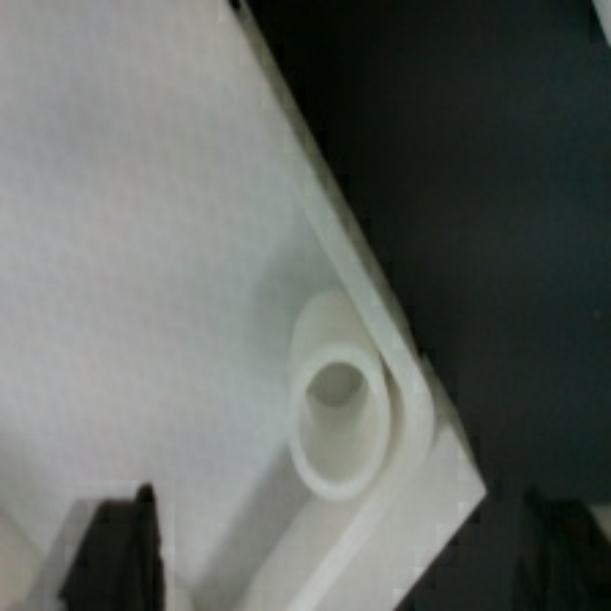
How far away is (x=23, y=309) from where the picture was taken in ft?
0.510

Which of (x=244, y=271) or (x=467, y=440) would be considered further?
(x=467, y=440)

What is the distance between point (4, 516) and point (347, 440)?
13.4 centimetres

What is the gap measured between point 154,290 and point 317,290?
0.193ft

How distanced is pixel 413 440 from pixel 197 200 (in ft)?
0.280

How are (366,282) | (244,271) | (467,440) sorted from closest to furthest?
1. (366,282)
2. (244,271)
3. (467,440)

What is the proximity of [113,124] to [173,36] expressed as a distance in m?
0.026

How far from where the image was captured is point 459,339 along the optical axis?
0.541ft

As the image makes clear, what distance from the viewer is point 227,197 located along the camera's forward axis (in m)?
0.148

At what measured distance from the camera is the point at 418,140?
0.148m

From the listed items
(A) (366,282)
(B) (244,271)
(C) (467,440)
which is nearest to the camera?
(A) (366,282)

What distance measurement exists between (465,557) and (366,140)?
112mm

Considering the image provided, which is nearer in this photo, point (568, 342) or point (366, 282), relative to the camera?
point (366, 282)

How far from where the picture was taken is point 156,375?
0.162 meters

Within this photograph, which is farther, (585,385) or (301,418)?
(585,385)

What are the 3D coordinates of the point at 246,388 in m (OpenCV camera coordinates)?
(-0.024, 0.019, 0.164)

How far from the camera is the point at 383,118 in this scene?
14.6 cm

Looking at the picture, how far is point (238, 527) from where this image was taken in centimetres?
17.8

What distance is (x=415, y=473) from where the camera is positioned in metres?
0.143

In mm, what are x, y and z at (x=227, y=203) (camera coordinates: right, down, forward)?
(-28, -19, 149)

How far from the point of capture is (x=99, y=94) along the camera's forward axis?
0.141m

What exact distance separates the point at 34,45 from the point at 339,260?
0.344 feet

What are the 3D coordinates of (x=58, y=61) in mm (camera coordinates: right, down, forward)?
(-81, -43, 139)
